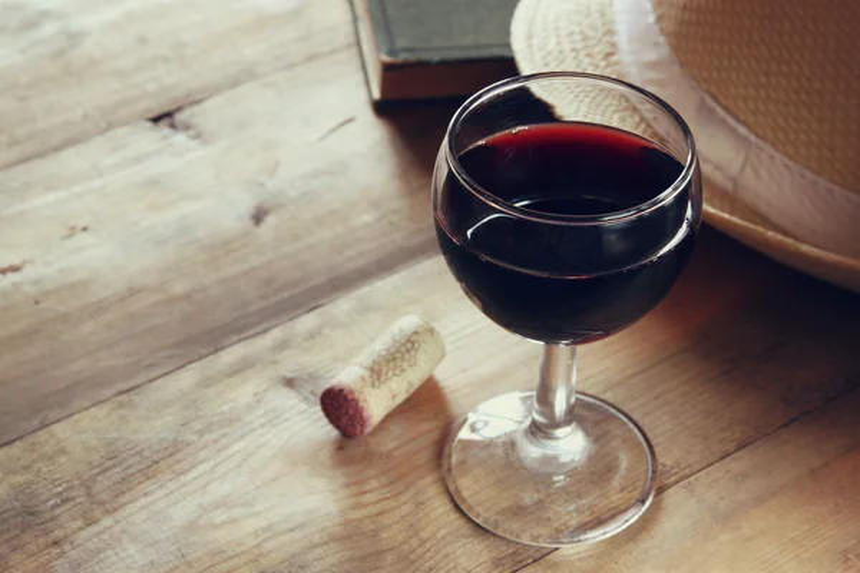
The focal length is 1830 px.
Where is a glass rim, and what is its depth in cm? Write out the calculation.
Location: (566, 218)
Edge pixels: (446, 138), (695, 166)
Size in pixels = √((695 − 446)² + (166 − 138)²) = 251 px
Actual size ≈ 6.5 cm
Depth = focal length × actual size ÷ size in pixels = 1830 × 6.5 ÷ 251 = 47.4 cm
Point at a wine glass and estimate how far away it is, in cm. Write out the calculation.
Location: (562, 284)
Edge pixels: (545, 542), (575, 73)
Size in pixels = √((575 − 545)² + (542 − 73)²) = 470 px
Actual size ≈ 12.8 cm
Depth = focal length × actual size ÷ size in pixels = 1830 × 12.8 ÷ 470 = 49.8 cm
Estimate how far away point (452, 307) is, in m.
0.59
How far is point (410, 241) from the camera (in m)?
0.61
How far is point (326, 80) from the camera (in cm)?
67.4
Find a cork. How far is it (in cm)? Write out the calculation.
Location: (381, 376)
Edge pixels: (331, 424), (435, 328)
Size in pixels = √((435 − 331)² + (424 − 328)²) = 142 px
Actual size ≈ 4.3 cm
Depth = focal length × actual size ÷ size in pixels = 1830 × 4.3 ÷ 142 = 55.4 cm
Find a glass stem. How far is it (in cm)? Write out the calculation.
Location: (555, 393)
Edge pixels: (549, 439), (561, 345)
Size in pixels = √((561 − 549)² + (439 − 345)²) = 95 px
Actual size ≈ 2.8 cm
Depth = focal length × actual size ÷ size in pixels = 1830 × 2.8 ÷ 95 = 53.9 cm
